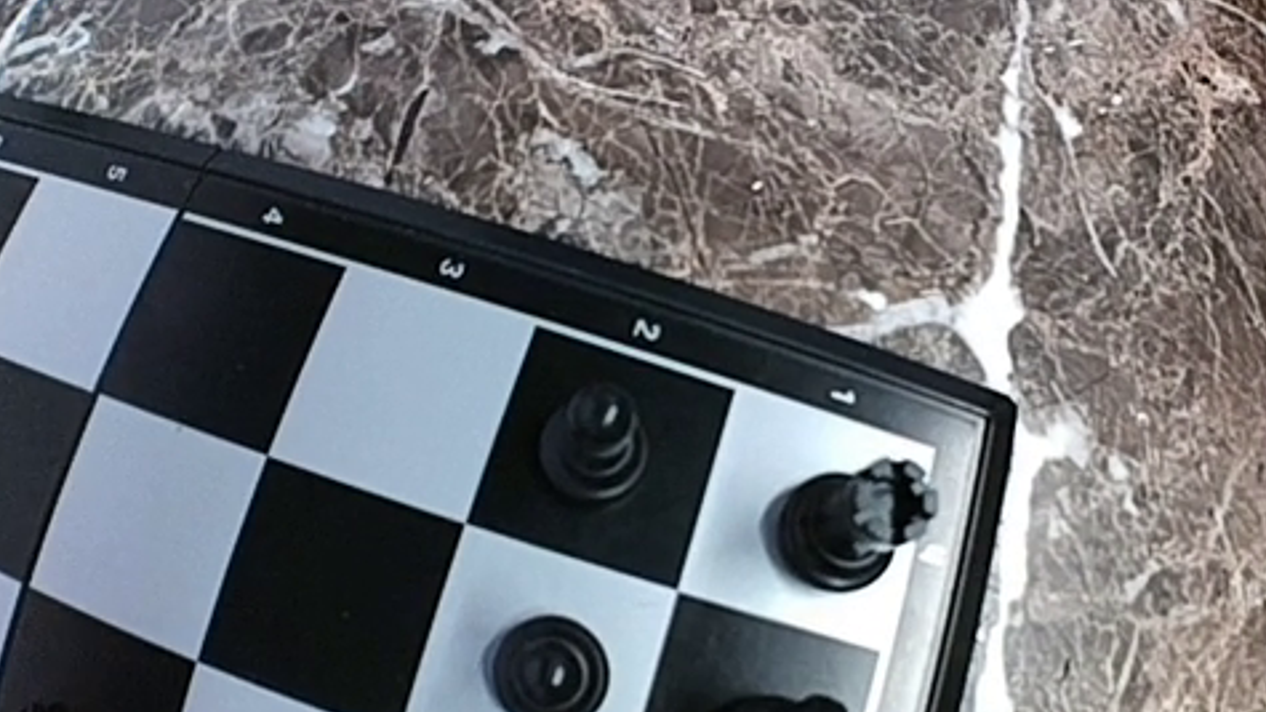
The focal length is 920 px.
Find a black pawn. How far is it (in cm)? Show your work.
Pixel: (595, 438)
Edges: (555, 489), (636, 408)
Apparent size = √((636 − 555)² + (489 − 408)²) = 115 px
Physical size ≈ 1.6 cm
Distance from the camera = focal length × physical size ÷ apparent size = 920 × 1.6 ÷ 115 = 12.8 cm
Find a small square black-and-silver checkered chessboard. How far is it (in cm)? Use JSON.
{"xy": [222, 505], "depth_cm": 11.9}
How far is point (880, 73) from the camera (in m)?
0.177
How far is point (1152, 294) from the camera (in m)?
0.178
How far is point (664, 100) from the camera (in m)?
0.166
